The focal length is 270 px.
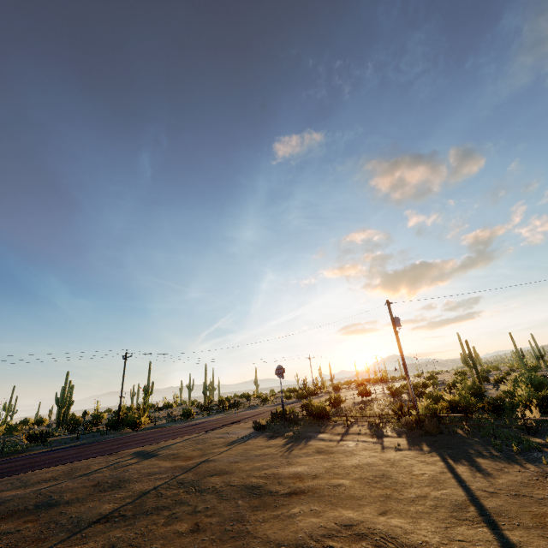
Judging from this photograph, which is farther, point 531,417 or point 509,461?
point 531,417

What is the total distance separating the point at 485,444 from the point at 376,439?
4.97 m

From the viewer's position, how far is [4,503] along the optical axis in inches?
404

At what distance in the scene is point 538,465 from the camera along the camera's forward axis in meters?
9.38

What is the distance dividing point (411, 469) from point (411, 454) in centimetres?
213

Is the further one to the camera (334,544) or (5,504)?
(5,504)

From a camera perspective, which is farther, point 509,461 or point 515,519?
point 509,461

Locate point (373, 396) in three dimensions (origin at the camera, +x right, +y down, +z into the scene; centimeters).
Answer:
(1551, 1897, 4259)

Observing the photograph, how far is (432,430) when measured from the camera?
49.3ft

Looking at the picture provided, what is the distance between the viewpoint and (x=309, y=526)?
6.80m

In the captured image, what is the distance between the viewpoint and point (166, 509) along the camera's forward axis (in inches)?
345

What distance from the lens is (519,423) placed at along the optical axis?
571 inches

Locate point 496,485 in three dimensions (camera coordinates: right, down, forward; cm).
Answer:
(665, 631, 820)

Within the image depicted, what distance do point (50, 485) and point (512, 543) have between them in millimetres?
16225

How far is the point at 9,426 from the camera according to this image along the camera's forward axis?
34.9 m

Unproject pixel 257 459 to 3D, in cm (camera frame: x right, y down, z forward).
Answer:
(-80, 884, 1306)

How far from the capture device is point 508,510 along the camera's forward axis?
6762 millimetres

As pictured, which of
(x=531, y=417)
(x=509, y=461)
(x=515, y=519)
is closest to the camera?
(x=515, y=519)

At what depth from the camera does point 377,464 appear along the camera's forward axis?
10961mm

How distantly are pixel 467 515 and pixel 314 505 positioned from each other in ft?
12.7

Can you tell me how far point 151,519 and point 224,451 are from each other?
7.61 meters

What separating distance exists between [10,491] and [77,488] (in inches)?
121

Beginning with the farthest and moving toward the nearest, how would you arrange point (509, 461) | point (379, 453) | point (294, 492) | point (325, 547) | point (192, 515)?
1. point (379, 453)
2. point (509, 461)
3. point (294, 492)
4. point (192, 515)
5. point (325, 547)
